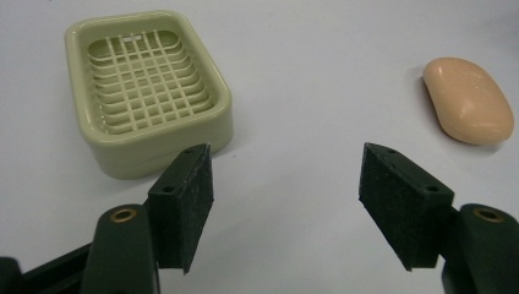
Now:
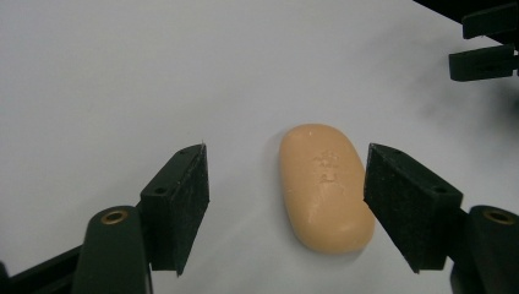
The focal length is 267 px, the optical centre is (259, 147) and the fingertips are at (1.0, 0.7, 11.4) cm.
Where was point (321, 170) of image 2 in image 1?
[469, 82]
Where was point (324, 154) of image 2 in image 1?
[470, 74]
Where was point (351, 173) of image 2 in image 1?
[495, 89]
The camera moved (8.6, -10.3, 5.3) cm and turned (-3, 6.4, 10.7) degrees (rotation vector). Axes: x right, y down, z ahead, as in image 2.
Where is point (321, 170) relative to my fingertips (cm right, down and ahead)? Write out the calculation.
In image 1: (469, 82)
Lens distortion: small
With the camera's turn undone = (469, 82) rotated by (3, -6.4, -10.7) degrees = (412, 39)
Parallax in y = 39 - 170 = -131 px
Pixels from centre = 39 - 147 = -108 px
Depth = (focal length * move down - pixels from centre * move ahead) / parallax = (267 * (-10.3) - (-108) * 5.3) / (-131) = (-2750.1 - (-572.4)) / (-131) = -2177.7 / (-131) = 16.6 cm
Right of the camera = (x - centre x) * depth / focal length = (321 - 259) * 16.6 / 267 = 3.9 cm
Down from the camera = (y - centre y) * depth / focal length = (170 - 147) * 16.6 / 267 = 1.4 cm
From the fingertips = (right, down, depth) - fingertips = (3.9, 1.4, 16.6) - (1.0, 0.7, 11.4) = (2.9, 0.7, 5.2) cm
Between the fingers? no
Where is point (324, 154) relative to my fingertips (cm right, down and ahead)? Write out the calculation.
In image 1: (470, 74)
Lens distortion: small
With the camera's turn undone = (470, 74) rotated by (3, -6.4, -10.7) degrees = (412, 31)
Parallax in y = 31 - 154 = -123 px
Pixels from centre = 31 - 147 = -116 px
Depth = (focal length * move down - pixels from centre * move ahead) / parallax = (267 * (-10.3) - (-116) * 5.3) / (-123) = (-2750.1 - (-614.8)) / (-123) = -2135.3 / (-123) = 17.4 cm
Right of the camera = (x - centre x) * depth / focal length = (324 - 259) * 17.4 / 267 = 4.2 cm
Down from the camera = (y - centre y) * depth / focal length = (154 - 147) * 17.4 / 267 = 0.5 cm
From the fingertips = (right, down, depth) - fingertips = (4.2, 0.5, 17.4) - (1.0, 0.7, 11.4) = (3.2, -0.2, 6.0) cm
Between the fingers? no
